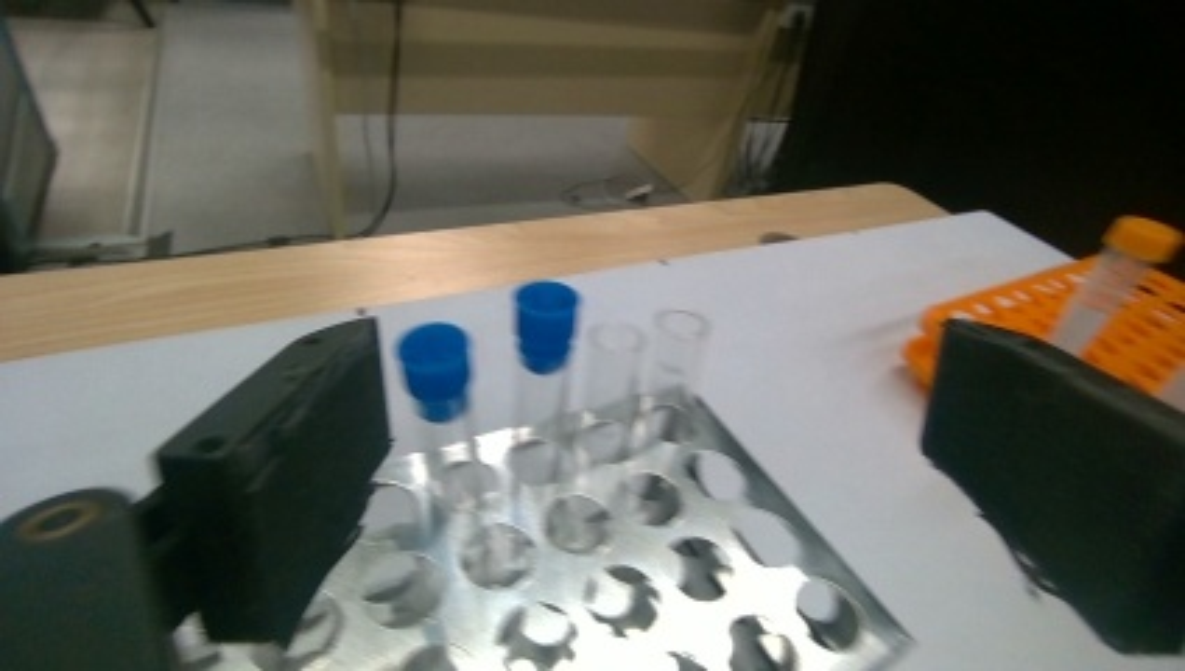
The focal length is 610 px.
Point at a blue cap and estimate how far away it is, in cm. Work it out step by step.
Pixel: (546, 300)
Endpoints: (546, 283), (546, 373)
Size in the image = 373 - 283 = 90 px
Real size ≈ 2.2 cm
Depth = focal length * real size / size in the image = 610 * 2.2 / 90 = 14.9 cm
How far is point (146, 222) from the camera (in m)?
1.499
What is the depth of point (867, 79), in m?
1.345
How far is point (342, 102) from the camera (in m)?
1.368
